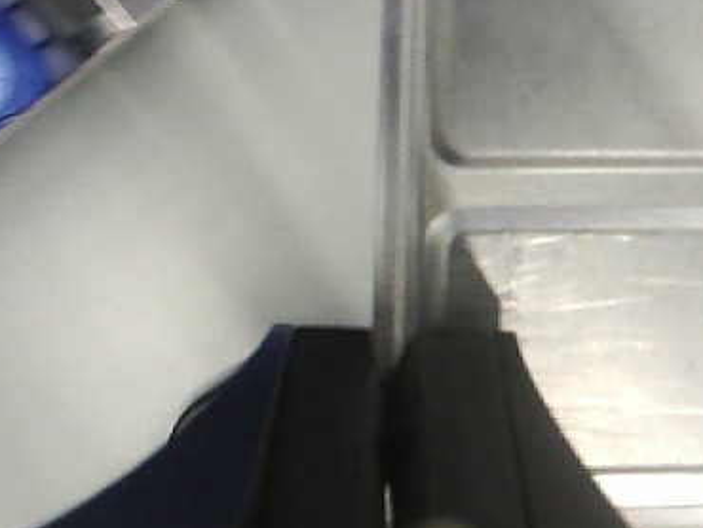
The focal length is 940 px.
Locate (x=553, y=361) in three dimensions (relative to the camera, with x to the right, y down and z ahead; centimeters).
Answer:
(3.0, 1.4, 13.9)

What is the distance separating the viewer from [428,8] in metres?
0.123

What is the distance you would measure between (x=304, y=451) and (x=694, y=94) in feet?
0.246

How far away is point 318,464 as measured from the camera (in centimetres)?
9.0

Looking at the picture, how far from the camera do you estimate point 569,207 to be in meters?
0.130

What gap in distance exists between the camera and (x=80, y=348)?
3.345ft

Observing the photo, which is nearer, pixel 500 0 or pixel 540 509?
pixel 540 509

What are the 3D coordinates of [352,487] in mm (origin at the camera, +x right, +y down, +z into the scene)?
(0, 20, 87)

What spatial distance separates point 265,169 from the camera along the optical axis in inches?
39.44

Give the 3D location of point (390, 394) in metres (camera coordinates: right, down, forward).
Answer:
(0.004, 0.015, 0.108)

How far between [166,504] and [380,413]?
0.030 m

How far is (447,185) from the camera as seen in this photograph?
0.420 feet

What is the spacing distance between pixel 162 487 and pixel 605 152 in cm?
7.8

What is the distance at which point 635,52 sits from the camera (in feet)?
0.411

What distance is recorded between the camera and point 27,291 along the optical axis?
3.282 ft

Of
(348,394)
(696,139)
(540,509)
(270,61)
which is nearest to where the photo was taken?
(540,509)

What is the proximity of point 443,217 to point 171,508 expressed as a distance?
0.064 meters

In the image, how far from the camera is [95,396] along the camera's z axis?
102.9 cm

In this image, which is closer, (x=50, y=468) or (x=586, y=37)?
(x=586, y=37)

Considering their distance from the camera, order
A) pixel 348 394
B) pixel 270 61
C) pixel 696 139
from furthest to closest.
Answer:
pixel 270 61, pixel 696 139, pixel 348 394

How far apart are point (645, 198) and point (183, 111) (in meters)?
0.895

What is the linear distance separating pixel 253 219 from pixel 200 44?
0.195 m

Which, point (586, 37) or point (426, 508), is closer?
point (426, 508)
